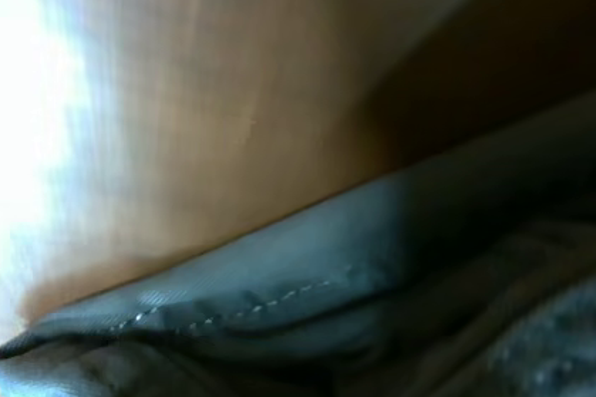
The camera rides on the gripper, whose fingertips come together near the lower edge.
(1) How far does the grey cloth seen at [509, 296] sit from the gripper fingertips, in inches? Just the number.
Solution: 1.8
